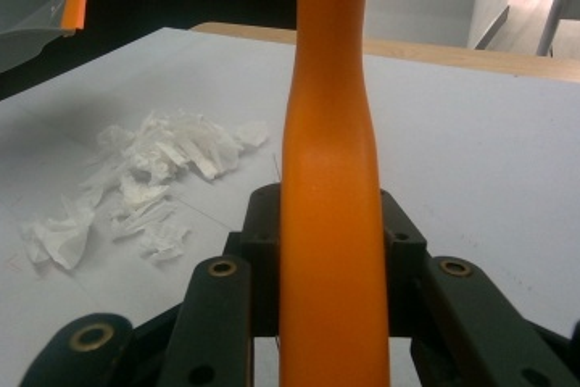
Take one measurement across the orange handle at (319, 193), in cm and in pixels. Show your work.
Actual span ≈ 2.2 cm
Endpoints: (282, 193), (379, 193)
Apparent span = 379 − 282 = 97 px
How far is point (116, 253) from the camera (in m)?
0.252
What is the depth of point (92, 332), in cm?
5.9
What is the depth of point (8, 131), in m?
0.425
